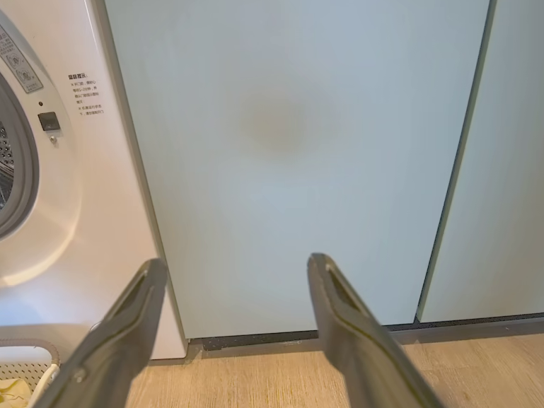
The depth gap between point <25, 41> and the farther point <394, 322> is 277 millimeters.
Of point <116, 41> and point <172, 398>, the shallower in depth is point <116, 41>.
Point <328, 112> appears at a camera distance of 439 millimeters.
